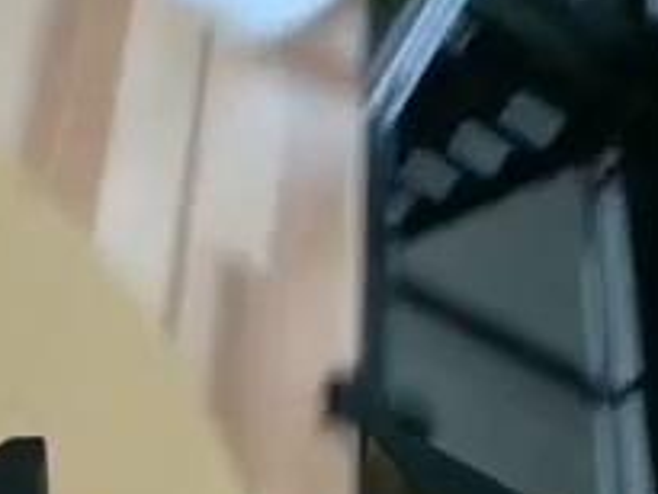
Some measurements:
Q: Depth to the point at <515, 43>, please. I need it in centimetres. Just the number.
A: 67.0
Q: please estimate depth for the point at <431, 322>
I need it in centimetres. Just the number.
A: 198.5
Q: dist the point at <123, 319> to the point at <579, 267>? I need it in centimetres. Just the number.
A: 212.3
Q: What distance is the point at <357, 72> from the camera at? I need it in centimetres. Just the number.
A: 56.3
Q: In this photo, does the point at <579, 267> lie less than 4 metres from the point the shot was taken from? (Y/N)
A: Y
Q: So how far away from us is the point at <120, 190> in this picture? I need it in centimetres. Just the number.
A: 41.6
